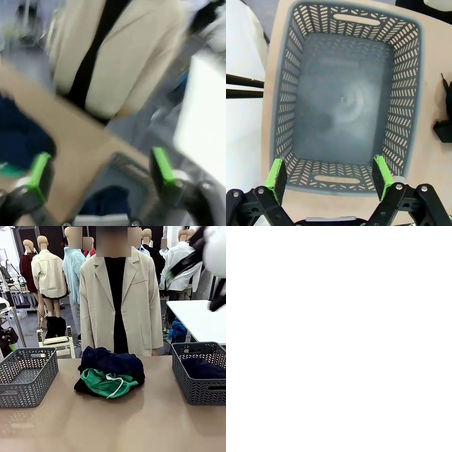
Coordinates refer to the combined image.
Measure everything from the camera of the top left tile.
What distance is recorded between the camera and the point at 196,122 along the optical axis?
90.4 cm

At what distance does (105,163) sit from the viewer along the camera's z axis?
61.3 centimetres

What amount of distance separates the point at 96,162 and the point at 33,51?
71.70 inches

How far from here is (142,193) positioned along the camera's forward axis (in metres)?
0.597

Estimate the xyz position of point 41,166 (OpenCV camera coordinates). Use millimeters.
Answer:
(-51, 38, 112)

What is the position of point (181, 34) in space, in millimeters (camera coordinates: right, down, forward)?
(248, -285, 544)

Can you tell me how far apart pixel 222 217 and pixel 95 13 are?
63.6 centimetres

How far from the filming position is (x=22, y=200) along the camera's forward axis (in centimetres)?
8.4

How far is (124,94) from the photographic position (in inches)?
28.95

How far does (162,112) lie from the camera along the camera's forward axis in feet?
6.549

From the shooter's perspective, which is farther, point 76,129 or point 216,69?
point 216,69

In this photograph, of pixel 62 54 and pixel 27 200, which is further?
pixel 62 54

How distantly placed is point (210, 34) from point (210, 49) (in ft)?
1.263

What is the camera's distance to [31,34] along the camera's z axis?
6.448 ft

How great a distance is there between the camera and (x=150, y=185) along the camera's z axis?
583 mm

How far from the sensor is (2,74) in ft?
2.085

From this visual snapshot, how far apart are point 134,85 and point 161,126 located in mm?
1234

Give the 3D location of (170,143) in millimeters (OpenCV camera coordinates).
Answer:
(641, 336, 1830)

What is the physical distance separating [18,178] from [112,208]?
1.073 feet

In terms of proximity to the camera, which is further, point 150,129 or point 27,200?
point 150,129

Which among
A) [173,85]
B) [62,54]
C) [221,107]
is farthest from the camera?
[173,85]

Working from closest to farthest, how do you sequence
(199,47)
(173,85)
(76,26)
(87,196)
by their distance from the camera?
(87,196)
(76,26)
(173,85)
(199,47)

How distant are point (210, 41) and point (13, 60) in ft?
9.844
